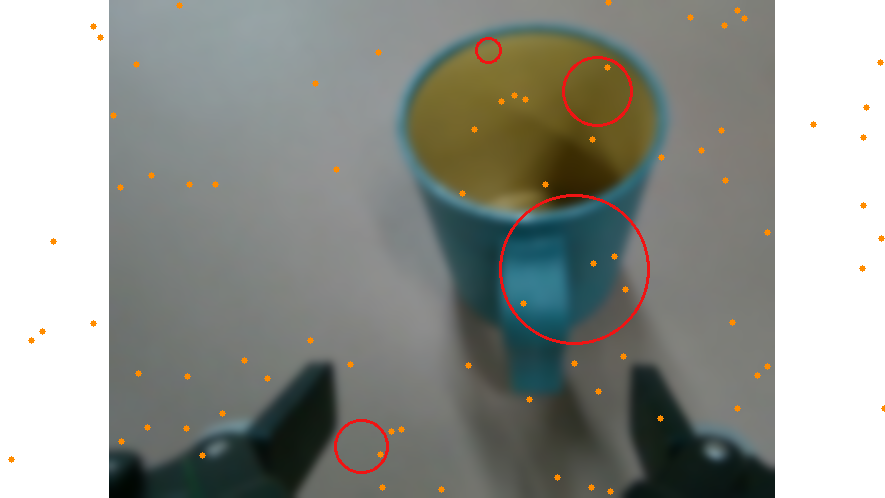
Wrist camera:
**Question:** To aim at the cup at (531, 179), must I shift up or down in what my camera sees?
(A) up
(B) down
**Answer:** A

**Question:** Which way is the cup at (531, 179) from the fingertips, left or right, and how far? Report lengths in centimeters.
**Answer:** 1.9 cm right

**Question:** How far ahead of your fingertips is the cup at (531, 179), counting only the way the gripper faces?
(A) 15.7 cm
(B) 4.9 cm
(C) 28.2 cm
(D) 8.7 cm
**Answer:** D

